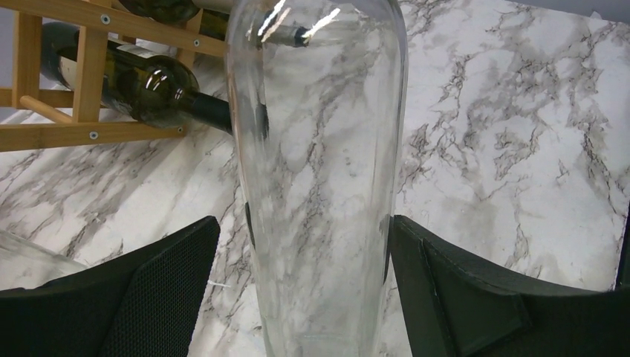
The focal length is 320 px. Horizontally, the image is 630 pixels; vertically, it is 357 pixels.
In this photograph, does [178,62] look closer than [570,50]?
Yes

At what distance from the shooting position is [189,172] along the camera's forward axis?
0.376 meters

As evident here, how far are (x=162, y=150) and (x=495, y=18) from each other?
20.06 inches

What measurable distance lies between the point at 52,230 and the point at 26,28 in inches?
8.25

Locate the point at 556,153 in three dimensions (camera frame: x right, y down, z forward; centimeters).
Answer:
(25.8, -3.1, 34.4)

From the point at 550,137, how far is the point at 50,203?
22.75 inches

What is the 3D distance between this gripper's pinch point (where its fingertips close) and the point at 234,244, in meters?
0.195

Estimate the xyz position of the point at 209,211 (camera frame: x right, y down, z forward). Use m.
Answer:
(-0.117, 0.031, 0.346)

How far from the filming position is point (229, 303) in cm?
29.2

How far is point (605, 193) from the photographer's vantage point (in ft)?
1.035

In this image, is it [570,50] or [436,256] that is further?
[570,50]

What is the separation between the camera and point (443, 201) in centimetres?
32.7

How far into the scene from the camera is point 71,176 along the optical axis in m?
0.390

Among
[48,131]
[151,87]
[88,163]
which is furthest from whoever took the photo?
[88,163]

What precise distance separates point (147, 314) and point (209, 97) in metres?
0.255

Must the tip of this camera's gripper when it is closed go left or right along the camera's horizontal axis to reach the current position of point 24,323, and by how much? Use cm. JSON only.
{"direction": "left", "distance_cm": 4.0}

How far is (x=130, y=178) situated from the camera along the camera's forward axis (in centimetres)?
38.0

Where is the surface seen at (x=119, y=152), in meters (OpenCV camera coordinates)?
(-0.252, -0.038, 0.404)

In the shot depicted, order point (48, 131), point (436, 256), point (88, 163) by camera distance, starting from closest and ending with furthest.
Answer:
point (436, 256), point (48, 131), point (88, 163)

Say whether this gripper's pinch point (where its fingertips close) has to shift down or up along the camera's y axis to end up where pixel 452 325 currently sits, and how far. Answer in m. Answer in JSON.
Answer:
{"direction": "down", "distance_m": 0.018}

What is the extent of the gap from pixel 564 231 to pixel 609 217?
0.047 m

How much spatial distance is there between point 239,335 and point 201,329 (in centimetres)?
3.5

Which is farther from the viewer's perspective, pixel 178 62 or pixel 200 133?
pixel 200 133

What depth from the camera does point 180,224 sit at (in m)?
0.341

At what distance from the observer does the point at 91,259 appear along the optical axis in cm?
32.9

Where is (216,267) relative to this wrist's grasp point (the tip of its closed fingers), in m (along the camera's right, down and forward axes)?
(-0.091, 0.064, 0.163)

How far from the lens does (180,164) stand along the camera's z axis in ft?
1.259
